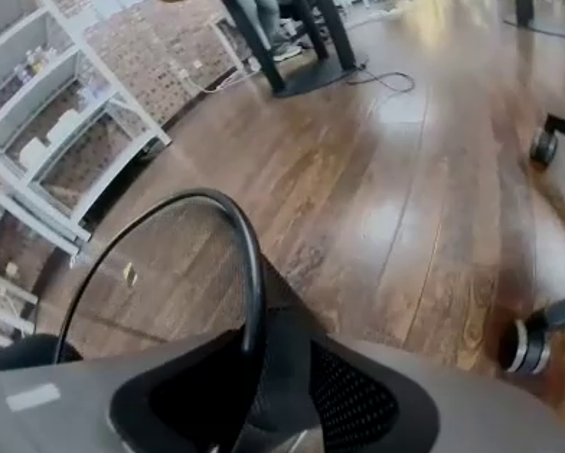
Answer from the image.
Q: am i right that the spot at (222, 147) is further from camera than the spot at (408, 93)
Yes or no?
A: Yes.
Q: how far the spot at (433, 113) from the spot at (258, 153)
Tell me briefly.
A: Best guess: 532mm.
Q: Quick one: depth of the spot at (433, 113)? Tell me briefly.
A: 460mm, roughly.
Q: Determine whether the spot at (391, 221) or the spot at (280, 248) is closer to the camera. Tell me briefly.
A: The spot at (391, 221) is closer to the camera.
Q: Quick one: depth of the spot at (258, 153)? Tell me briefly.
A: Estimated at 709mm.
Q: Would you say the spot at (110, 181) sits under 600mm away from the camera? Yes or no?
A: No.
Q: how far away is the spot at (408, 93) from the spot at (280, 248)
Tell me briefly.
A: Roughly 614mm.
